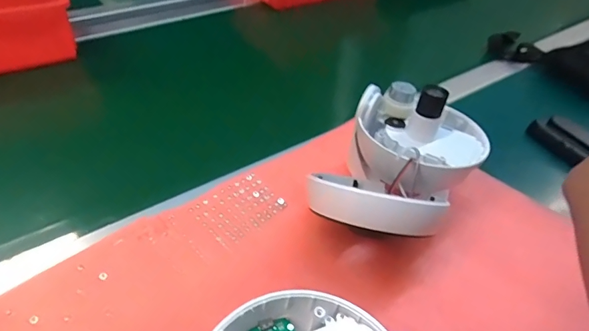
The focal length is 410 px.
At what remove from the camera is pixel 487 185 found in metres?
0.422

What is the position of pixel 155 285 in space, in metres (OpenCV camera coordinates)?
(-0.111, 0.096, 0.330)

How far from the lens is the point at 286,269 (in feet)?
1.158

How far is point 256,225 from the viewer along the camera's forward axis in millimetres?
386

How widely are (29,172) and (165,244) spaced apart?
0.770 meters

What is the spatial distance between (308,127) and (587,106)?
2.690 ft

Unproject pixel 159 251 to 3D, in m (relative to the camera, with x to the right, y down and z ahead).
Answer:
(-0.115, 0.073, 0.351)

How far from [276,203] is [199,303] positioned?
12.2 cm

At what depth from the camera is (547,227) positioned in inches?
15.42

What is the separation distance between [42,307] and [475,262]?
35.4cm

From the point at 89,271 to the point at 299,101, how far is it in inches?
37.47

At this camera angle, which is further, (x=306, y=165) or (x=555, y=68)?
(x=555, y=68)

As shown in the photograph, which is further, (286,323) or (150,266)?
(150,266)

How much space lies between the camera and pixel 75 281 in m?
0.325

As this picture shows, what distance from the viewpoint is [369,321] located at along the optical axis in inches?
9.49

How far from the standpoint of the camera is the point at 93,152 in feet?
3.515

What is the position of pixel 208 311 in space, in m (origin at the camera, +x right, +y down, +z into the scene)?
(-0.067, 0.114, 0.320)

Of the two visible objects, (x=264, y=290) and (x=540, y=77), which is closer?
(x=264, y=290)

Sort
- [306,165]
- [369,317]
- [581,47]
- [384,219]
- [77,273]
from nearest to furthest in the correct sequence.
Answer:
[369,317]
[384,219]
[77,273]
[306,165]
[581,47]

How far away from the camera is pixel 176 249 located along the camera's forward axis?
13.97 inches

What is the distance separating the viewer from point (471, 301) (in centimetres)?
33.9

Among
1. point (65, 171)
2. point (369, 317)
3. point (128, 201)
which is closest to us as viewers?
point (369, 317)

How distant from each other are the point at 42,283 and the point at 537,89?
0.629 meters
